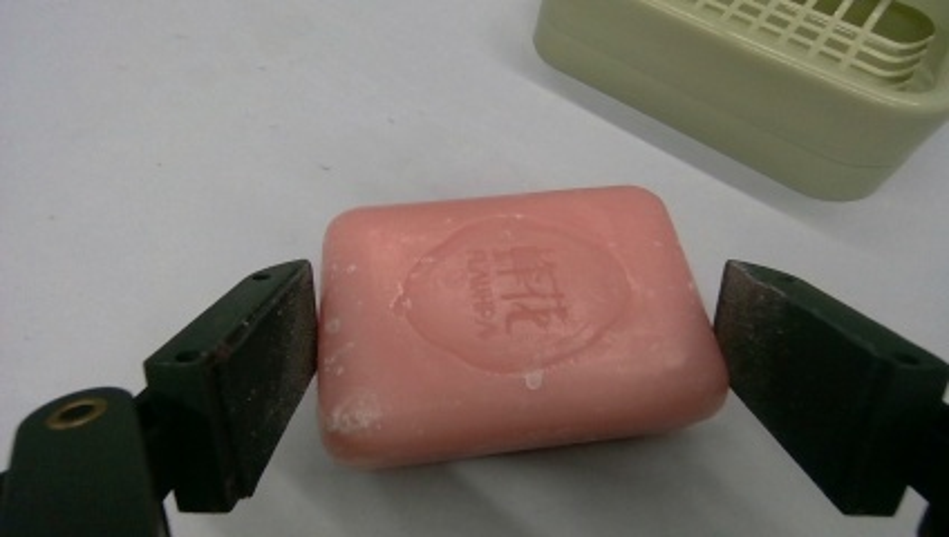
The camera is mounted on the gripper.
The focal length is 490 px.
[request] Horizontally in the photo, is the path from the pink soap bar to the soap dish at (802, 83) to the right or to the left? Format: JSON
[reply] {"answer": "right"}
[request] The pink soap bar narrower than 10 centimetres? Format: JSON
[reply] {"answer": true}
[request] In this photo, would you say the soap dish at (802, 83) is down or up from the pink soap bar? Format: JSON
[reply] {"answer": "up"}
